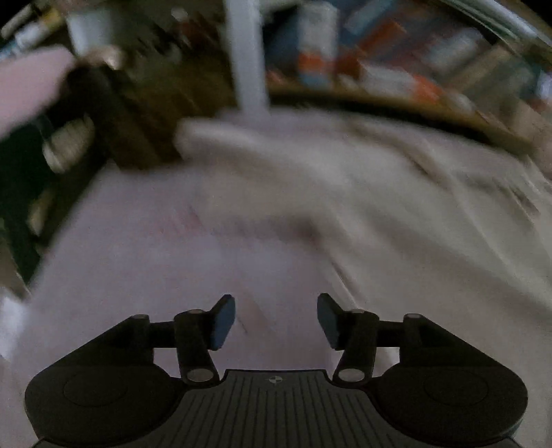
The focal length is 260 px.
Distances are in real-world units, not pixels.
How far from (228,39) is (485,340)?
1.575ft

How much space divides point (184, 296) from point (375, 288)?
14.7 cm

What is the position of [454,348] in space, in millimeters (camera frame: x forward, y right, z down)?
(62, 56, 35)

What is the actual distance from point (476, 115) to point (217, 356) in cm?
55.1

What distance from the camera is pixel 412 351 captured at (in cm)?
6.6

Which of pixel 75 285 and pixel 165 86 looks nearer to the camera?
pixel 75 285

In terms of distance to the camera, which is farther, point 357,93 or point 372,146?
point 357,93

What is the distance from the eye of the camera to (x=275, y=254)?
0.211 meters

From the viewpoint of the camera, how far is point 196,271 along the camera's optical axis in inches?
7.99

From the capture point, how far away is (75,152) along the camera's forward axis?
28.0 cm

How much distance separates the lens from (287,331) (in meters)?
0.171

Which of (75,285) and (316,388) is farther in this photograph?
(75,285)

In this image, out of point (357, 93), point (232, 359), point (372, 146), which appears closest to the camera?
point (232, 359)

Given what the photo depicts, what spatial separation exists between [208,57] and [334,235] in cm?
33.2

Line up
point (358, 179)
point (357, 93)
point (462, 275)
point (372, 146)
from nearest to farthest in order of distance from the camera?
point (462, 275) → point (358, 179) → point (372, 146) → point (357, 93)

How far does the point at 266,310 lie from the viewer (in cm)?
18.1

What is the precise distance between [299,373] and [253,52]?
402mm

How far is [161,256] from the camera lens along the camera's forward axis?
0.699ft

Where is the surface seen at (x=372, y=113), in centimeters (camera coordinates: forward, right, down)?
(39.2, 16.6, -21.7)

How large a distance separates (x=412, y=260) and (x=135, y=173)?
329 mm

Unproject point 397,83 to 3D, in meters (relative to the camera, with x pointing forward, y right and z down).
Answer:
(0.337, 0.199, -0.255)

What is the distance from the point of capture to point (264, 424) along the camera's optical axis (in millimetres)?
45

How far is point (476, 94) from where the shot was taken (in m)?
0.338
